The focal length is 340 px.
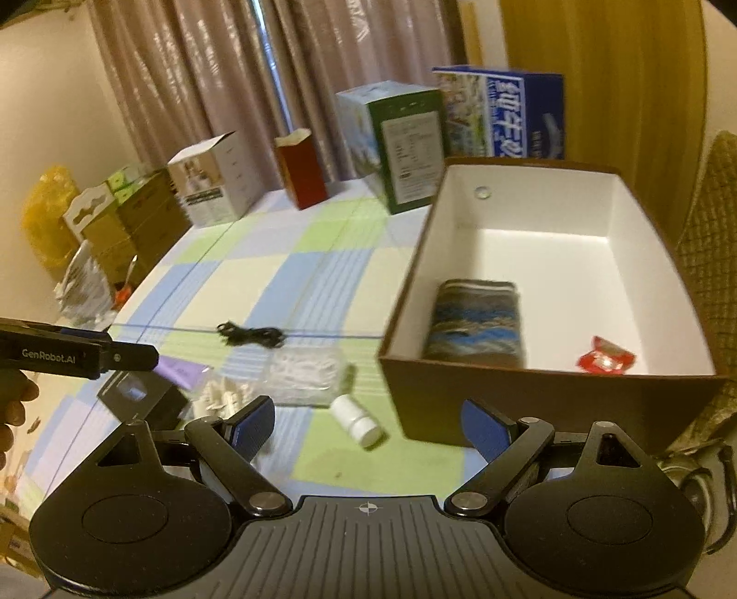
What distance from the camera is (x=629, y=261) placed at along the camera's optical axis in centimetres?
32.4

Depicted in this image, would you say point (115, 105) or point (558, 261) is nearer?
point (558, 261)

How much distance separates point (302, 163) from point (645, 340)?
24.27 inches

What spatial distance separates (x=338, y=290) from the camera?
456 mm

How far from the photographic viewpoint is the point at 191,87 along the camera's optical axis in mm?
1229

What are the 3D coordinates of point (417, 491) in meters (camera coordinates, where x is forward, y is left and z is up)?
(0.250, -0.040, -0.138)

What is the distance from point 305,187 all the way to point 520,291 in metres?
0.456

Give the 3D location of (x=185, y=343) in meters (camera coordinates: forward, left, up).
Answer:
(0.450, 0.263, -0.036)

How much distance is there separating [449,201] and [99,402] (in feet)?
1.916

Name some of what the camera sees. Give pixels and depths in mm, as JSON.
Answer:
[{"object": "red wrapped sweet", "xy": [605, 357], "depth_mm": 258}, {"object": "small white plastic bottle", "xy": [359, 422], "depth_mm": 284}]

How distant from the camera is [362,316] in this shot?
1.351 feet

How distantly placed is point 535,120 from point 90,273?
142.0cm

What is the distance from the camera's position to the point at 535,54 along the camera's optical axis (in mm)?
438

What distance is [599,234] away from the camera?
41.0cm

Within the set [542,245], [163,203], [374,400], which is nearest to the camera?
[374,400]

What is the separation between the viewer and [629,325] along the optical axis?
304 mm

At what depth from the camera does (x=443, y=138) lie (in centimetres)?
49.2

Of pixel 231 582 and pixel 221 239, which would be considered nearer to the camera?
pixel 231 582
